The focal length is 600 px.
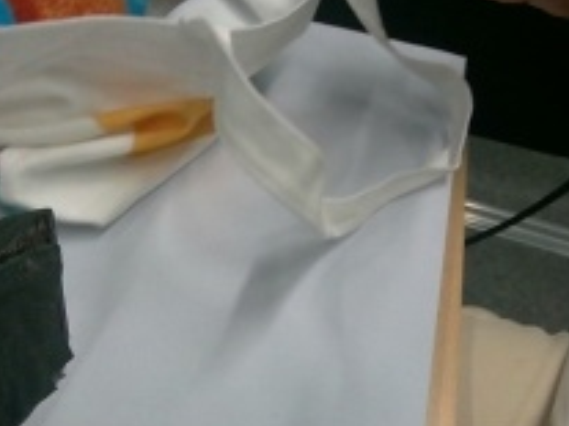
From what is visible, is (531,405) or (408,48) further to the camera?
(408,48)

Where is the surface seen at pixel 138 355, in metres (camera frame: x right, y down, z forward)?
(-0.060, 0.059, 0.248)

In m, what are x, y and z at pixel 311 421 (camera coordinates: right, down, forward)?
(0.011, 0.083, 0.235)

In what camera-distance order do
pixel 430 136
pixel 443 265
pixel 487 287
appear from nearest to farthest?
pixel 443 265 < pixel 430 136 < pixel 487 287

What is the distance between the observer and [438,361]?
0.268 m

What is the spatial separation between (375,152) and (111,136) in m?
0.165

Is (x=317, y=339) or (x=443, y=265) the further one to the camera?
(x=443, y=265)

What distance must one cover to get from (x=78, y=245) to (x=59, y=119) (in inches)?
2.40

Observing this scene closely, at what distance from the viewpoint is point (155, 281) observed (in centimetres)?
28.0

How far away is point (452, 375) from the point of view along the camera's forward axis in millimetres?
267

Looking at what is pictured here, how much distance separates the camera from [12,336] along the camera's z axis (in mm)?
77

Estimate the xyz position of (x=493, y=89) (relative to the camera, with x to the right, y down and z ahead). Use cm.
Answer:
(44.0, -26.1, 124.5)

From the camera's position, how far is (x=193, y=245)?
0.300m

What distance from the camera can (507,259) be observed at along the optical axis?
4.059 feet

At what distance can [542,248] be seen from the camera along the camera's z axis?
1274 mm

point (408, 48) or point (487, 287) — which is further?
point (487, 287)

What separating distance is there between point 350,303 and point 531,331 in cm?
15.7

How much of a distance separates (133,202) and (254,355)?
0.109 m

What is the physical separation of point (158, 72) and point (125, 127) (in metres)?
0.032

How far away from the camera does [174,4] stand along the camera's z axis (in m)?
0.458

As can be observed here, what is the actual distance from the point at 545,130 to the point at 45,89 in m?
1.227

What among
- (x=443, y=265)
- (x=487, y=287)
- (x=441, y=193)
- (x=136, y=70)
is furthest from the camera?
(x=487, y=287)

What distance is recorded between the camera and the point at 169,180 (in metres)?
0.335
